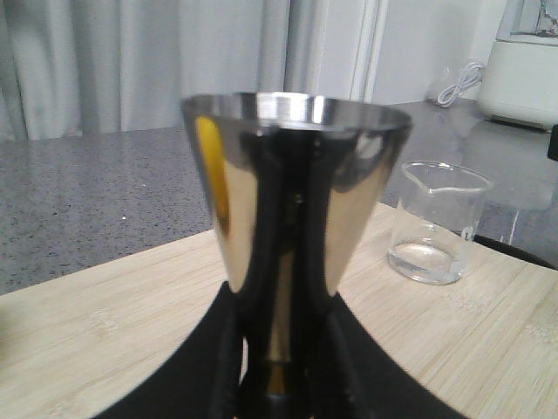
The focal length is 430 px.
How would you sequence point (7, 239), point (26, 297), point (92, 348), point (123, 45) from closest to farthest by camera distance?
1. point (92, 348)
2. point (26, 297)
3. point (7, 239)
4. point (123, 45)

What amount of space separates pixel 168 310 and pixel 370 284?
0.365ft

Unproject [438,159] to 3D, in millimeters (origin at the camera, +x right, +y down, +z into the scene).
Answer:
(220, -45, 599)

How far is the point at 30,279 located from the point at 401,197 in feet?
0.715

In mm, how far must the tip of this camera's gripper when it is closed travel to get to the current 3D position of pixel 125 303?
117

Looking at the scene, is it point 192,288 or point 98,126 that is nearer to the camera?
point 192,288

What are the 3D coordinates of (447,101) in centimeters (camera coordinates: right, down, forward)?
(40.9, -21.9, 105.2)

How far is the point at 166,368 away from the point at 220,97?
0.061 metres

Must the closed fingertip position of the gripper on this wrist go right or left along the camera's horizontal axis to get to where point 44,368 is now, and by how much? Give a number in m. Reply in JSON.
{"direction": "left", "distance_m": 0.088}

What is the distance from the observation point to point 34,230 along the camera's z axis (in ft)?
0.977

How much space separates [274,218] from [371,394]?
0.099ft

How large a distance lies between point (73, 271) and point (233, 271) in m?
0.212

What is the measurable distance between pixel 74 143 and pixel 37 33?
123 millimetres

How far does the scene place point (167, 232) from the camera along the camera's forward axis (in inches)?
12.41

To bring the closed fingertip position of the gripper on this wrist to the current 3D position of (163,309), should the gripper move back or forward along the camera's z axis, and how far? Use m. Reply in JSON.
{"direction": "forward", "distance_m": 0.088}

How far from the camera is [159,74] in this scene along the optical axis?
0.586 m

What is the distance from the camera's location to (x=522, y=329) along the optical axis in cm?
21.9

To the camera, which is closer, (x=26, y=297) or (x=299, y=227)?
(x=299, y=227)

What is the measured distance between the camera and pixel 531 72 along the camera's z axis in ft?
2.805

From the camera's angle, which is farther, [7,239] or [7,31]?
[7,31]

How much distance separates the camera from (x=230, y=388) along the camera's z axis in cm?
6.8

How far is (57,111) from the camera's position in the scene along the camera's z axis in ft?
1.659

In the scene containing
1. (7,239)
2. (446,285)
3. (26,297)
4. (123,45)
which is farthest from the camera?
(123,45)

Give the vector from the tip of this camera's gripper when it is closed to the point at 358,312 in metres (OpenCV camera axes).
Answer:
(0.041, 0.028, 0.102)

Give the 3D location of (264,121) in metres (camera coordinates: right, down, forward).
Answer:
(-0.004, -0.018, 0.108)

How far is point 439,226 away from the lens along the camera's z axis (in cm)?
24.0

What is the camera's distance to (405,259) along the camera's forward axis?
26.4cm
